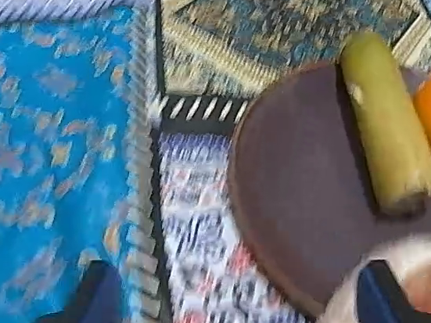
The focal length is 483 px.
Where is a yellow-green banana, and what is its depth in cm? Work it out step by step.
Pixel: (387, 125)
Edge pixels: (356, 130), (418, 114)
Size in the image = √((418 - 356)² + (130 - 114)²) = 64 px
True size ≈ 3.4 cm
Depth = focal length × true size / size in the image = 483 × 3.4 / 64 = 25.7 cm
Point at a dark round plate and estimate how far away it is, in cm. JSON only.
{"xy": [303, 175], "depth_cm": 25.4}
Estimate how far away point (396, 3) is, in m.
0.39
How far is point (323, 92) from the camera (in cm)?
28.9
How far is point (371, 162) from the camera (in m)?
0.25
